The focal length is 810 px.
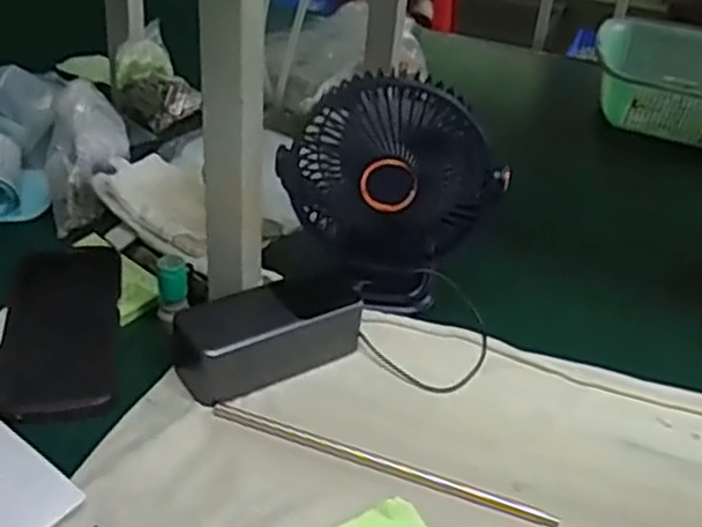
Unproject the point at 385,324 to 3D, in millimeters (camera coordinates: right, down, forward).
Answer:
(27, 47, 631)

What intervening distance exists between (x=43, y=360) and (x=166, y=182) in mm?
252

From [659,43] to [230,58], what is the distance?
808 mm

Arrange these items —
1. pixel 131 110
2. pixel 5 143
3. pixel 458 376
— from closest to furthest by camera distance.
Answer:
pixel 458 376 < pixel 5 143 < pixel 131 110

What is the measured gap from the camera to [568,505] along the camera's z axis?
50.8 centimetres

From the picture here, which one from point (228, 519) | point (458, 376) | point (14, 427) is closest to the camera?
point (228, 519)

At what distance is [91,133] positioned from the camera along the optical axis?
73.7 cm

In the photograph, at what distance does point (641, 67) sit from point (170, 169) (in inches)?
27.46

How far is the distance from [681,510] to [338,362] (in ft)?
0.810

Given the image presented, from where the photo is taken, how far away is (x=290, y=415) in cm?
55.1

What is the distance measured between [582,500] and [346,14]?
2.658 ft

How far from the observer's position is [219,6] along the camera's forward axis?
478mm

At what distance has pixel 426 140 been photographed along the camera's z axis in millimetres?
613

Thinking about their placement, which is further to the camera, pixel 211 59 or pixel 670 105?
pixel 670 105

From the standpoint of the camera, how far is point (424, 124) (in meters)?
0.610

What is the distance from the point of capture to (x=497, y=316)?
640mm

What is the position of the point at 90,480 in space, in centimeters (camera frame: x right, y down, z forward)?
(-15.5, 12.9, 48.0)

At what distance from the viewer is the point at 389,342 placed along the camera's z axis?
0.615 metres

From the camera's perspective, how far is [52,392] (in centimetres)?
54.5

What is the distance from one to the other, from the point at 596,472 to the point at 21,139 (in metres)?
0.631

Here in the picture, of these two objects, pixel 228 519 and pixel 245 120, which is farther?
pixel 245 120

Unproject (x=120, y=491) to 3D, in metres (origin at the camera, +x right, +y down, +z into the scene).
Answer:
(-0.136, 0.134, 0.475)

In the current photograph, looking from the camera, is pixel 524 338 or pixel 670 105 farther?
pixel 670 105
